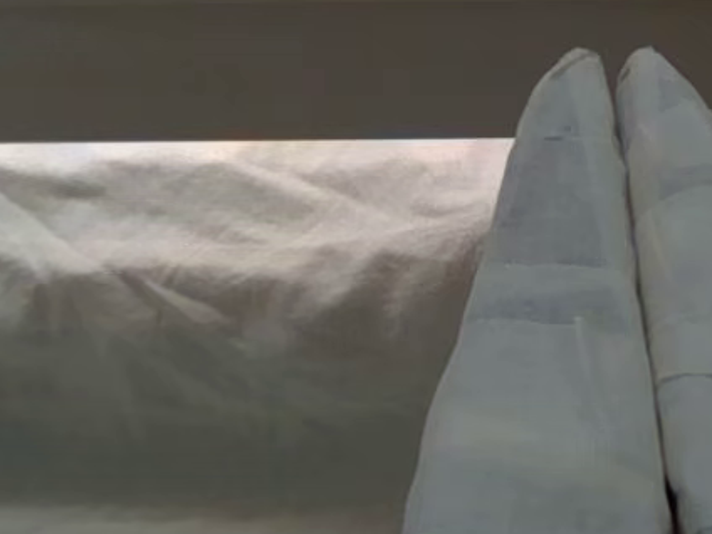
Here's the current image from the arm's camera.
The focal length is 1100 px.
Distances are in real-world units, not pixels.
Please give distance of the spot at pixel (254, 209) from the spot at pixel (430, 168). 0.143 meters.
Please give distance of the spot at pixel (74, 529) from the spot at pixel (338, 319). 0.275 meters.
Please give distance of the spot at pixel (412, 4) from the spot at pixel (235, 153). 0.386 meters.
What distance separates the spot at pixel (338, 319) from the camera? 0.843 meters.
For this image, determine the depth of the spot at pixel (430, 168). 0.860 meters.
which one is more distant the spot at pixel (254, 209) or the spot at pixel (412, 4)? The spot at pixel (254, 209).
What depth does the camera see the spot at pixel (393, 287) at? 0.832 meters.
